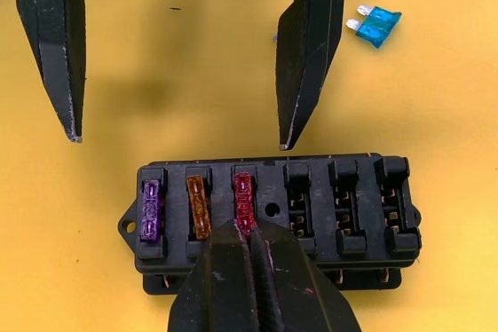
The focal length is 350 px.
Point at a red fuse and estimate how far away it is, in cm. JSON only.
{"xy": [243, 199], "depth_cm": 11.1}
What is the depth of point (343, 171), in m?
0.110
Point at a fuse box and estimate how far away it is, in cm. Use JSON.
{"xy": [272, 186], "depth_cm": 11.5}
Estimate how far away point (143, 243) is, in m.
0.112
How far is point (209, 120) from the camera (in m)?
0.149
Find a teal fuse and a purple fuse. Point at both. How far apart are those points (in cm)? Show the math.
Teal fuse: pixel (376, 26), depth ≈ 15.0 cm
Purple fuse: pixel (152, 210), depth ≈ 11.3 cm
Difference across the image ≈ 12.2 cm
Depth difference = 15.0 - 11.3 = 3.7 cm
Distance = √(difference across the image² + depth difference²) = √(12.2² + 3.7²) = 12.7 cm
